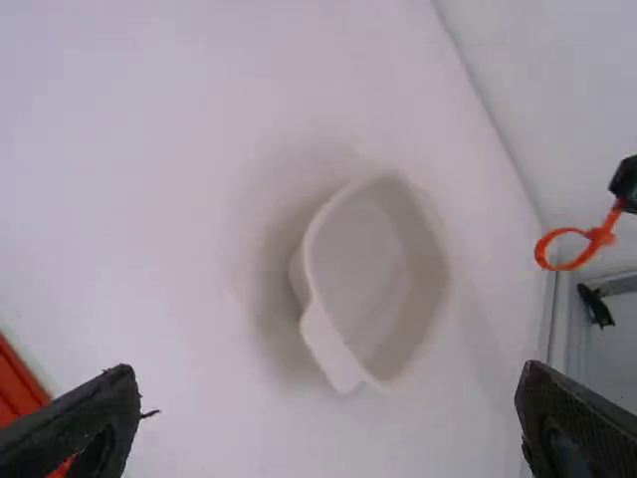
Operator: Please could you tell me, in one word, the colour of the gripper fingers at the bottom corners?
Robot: Black
Operator: Give me the range from the camera to the spot at (518, 127). (Unit: cm) Just the number.
Robot: 82.0
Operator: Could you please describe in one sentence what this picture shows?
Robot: A pale, shallow container with a raised rim sits on a white surface, with dark gripper fingers at the lower corners, a red-orange item at the lower left and an orange loop at the right.
Operator: How far into the scene is the bowl located at (373, 289), counting from the camera, in cm? Just the number.
Robot: 34.9
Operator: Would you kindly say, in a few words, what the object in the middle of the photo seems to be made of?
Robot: Possibly plastic or ceramic
Operator: From the camera, how far is the spot at (222, 277), in cm? Just the number.
Robot: 24.5
Operator: Using depth, how far is the spot at (518, 127) from the spot at (605, 312), in cm? Just the number.
Robot: 41.8
